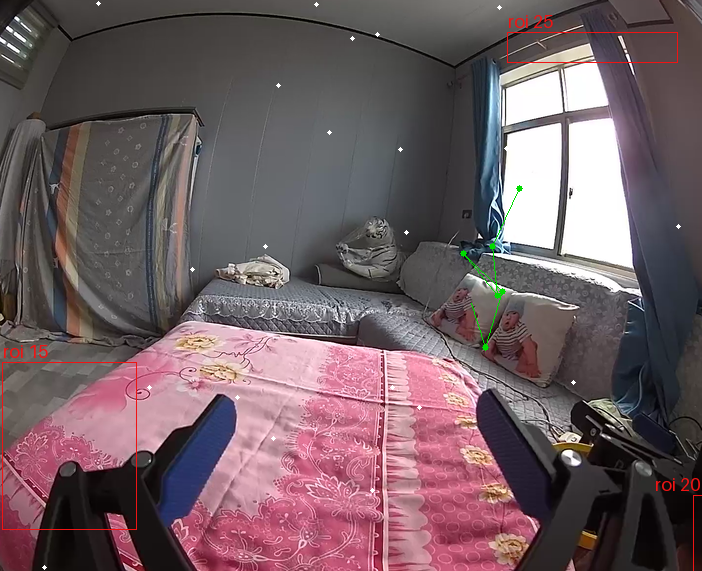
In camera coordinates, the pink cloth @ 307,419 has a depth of 0.43 m.
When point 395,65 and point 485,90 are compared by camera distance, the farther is point 395,65.
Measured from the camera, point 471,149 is 2.43 m away.
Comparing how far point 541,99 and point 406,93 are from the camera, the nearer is point 541,99.
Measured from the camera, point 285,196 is 2.44 m away.
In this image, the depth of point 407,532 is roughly 0.23 m.
